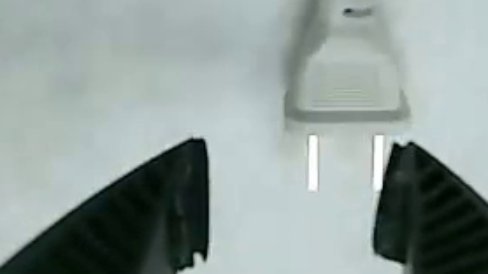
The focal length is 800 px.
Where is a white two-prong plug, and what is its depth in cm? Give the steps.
Location: (344, 81)
Endpoints: (295, 61), (395, 61)
Span in pixels = 395 − 295 = 100 px
Real span ≈ 1.9 cm
Distance = focal length × real span / span in pixels = 800 × 1.9 / 100 = 15.2 cm
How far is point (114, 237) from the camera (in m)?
0.107
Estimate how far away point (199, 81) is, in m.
0.159
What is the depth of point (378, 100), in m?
0.155
